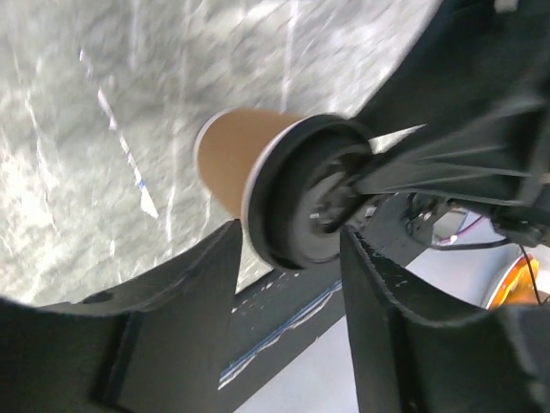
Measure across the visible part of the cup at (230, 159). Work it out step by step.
Physical size ≈ 5.8 cm
Opposite edges: (211, 192), (259, 109)
Apparent size = √((259 − 211)² + (192 − 109)²) = 96 px
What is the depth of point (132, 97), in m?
0.212
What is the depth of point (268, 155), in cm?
17.1
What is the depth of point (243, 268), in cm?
31.3
